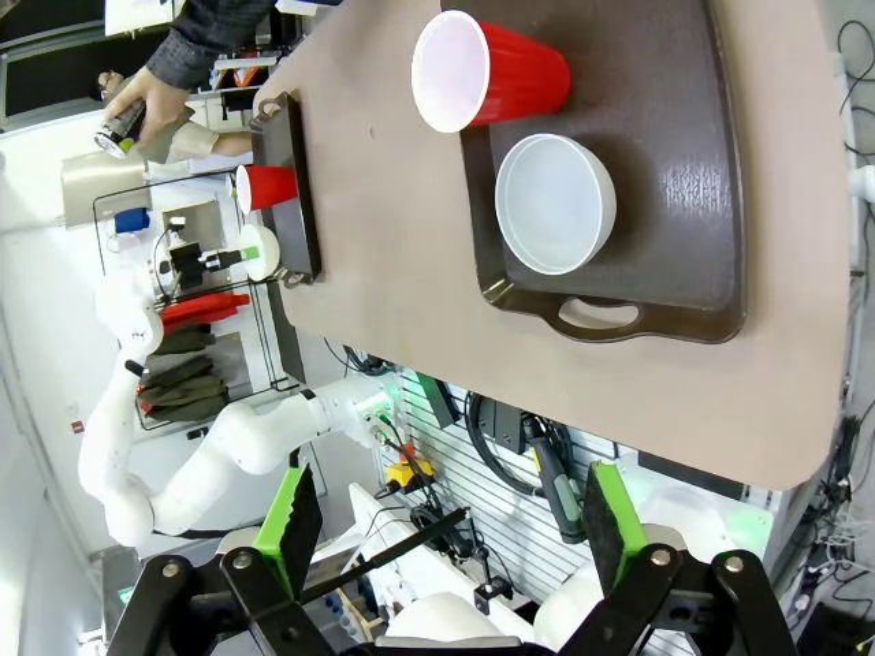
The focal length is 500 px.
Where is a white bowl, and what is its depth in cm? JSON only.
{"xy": [554, 187], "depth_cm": 41.7}
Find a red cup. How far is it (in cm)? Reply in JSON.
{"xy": [490, 71], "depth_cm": 30.5}
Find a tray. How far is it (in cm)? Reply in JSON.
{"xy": [648, 103], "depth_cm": 33.1}
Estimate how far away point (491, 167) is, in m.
0.488
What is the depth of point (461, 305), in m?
0.603
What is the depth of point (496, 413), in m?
0.821
